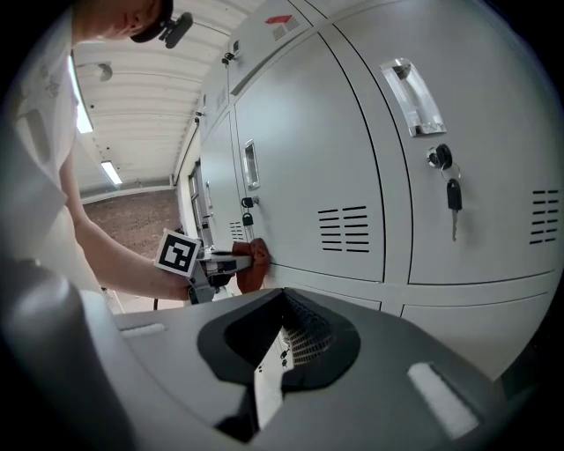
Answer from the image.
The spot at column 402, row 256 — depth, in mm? approx. 123 mm
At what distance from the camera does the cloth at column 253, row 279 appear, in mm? approx. 280 mm
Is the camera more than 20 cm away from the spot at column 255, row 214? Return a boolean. true
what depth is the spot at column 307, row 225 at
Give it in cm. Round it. approx. 21 cm
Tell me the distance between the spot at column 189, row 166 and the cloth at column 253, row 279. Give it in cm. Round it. approx. 404 cm
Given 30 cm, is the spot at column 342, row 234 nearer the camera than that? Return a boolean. true
